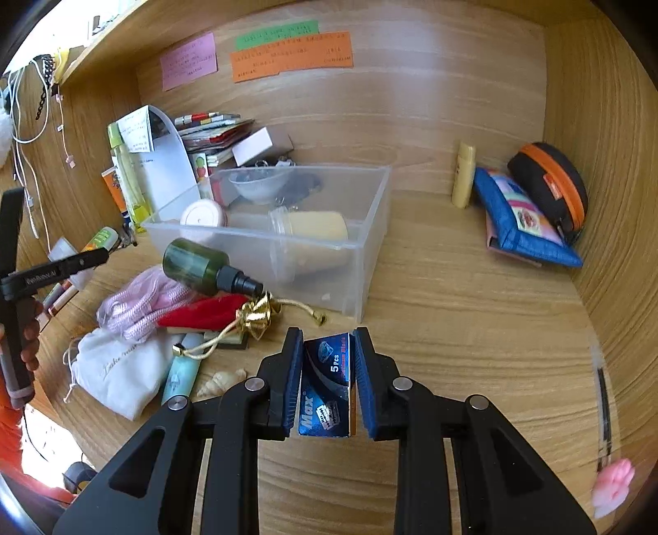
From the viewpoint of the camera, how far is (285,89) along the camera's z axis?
0.33 m

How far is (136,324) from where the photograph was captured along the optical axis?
16.1 cm

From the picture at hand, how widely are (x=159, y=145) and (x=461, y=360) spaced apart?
481 millimetres

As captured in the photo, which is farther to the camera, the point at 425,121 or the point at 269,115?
the point at 269,115

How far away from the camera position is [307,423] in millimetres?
90

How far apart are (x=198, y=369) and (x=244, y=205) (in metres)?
0.27

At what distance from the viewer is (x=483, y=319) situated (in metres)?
0.19

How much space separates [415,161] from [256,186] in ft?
0.83

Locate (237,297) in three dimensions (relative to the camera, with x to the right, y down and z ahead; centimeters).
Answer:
(-7.1, 2.0, 19.4)

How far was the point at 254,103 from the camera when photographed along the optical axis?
14.04 inches

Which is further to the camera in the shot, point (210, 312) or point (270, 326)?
point (270, 326)

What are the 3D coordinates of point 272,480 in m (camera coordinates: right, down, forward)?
(-0.033, 0.128, 0.115)

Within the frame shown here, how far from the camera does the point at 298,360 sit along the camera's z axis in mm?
95

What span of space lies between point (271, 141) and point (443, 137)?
0.868 ft

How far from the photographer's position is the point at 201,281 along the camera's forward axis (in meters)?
0.19

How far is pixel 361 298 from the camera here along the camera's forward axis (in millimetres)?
191

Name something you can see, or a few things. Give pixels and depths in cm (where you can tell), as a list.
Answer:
- desk [472,329]: 18.8 cm
- green bottle [197,263]: 19.1 cm
- blue pouch [522,217]: 20.8 cm
- clear plastic bin [365,246]
- small blue blade box [326,390]: 9.5 cm

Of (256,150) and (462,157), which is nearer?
(462,157)
